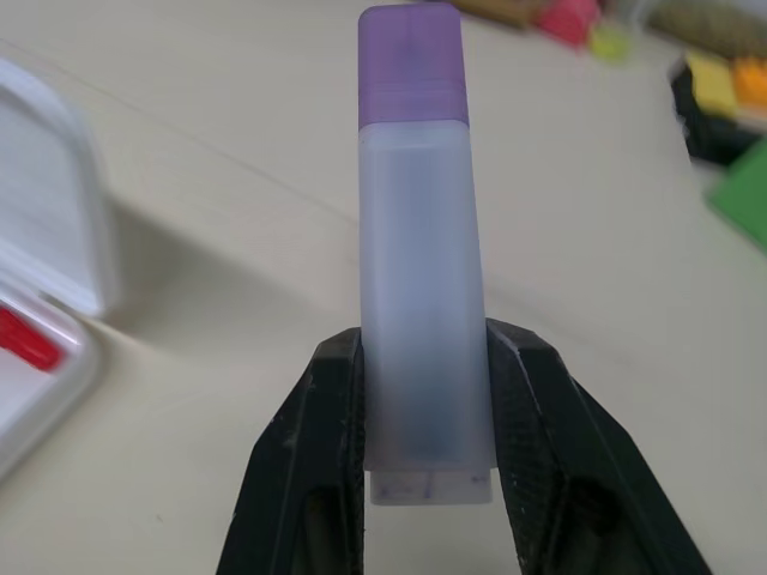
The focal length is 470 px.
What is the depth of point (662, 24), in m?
0.481
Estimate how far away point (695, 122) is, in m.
0.388
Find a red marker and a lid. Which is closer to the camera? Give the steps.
Red marker: at (22, 340), depth ≈ 17.8 cm
Lid: at (411, 53), depth ≈ 10.1 cm
Depths: 10.1 < 17.8
Closer to the camera: lid
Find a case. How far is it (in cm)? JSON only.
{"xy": [56, 244], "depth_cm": 17.3}
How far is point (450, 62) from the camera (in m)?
0.101
